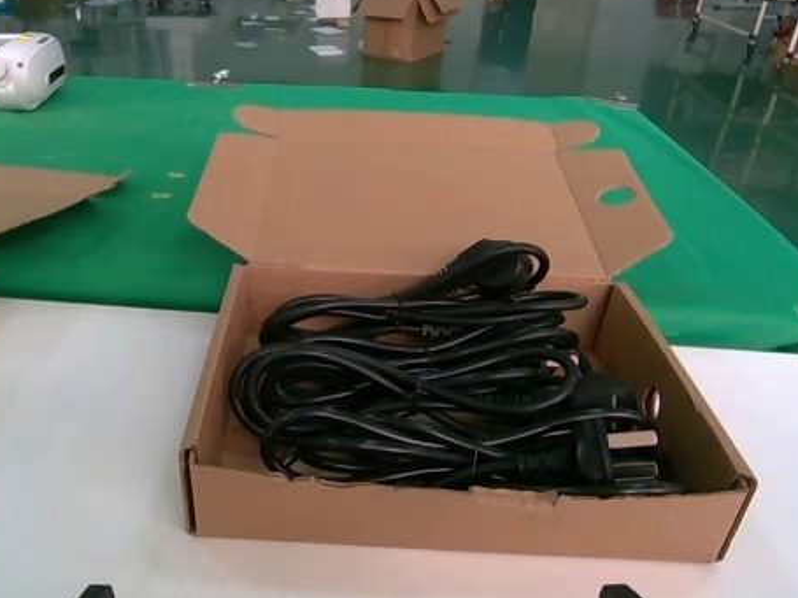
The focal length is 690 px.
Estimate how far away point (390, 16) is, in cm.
373.9
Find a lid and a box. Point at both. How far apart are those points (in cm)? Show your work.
Lid: pixel (351, 192), depth ~ 50.7 cm
Box: pixel (425, 185), depth ~ 51.4 cm
Offset in the image plane ~ 5.6 cm
Depth offset = 51.4 - 50.7 = 0.7 cm
Total distance = sqrt(offset in the image plane**2 + depth offset**2) = sqrt(5.6**2 + 0.7**2) = 5.6 cm
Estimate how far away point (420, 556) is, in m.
0.312
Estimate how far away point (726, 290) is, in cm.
50.2
